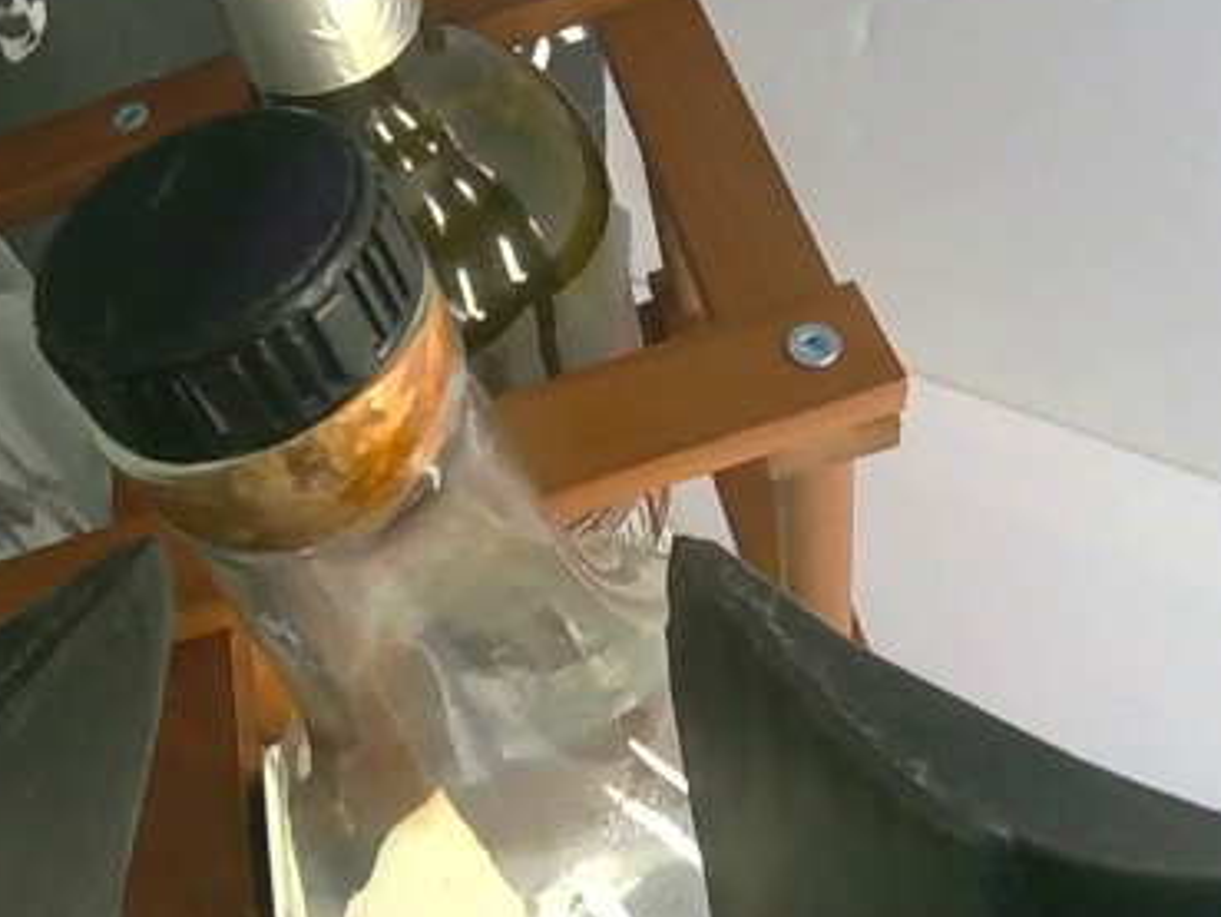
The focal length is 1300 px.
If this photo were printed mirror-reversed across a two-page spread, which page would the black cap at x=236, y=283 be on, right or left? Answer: right
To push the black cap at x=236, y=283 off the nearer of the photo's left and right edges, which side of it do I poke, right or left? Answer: right
